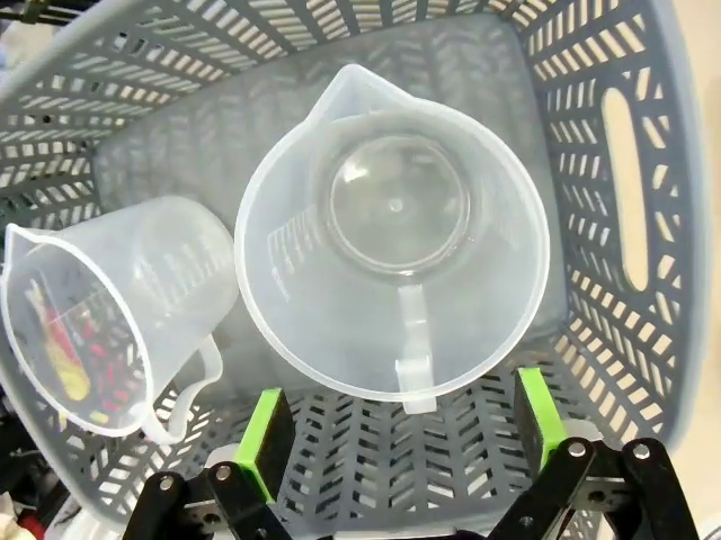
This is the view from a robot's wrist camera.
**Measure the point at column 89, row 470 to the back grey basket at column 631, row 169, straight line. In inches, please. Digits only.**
12.1

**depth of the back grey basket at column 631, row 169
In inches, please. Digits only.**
5.2

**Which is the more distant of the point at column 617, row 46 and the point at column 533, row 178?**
point at column 533, row 178

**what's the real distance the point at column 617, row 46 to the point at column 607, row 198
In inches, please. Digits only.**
2.8

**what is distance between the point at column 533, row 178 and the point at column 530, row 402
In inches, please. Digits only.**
5.6

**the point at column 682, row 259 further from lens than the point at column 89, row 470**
no

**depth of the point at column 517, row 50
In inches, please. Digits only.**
7.5

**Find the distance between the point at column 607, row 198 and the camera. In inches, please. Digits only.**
6.2

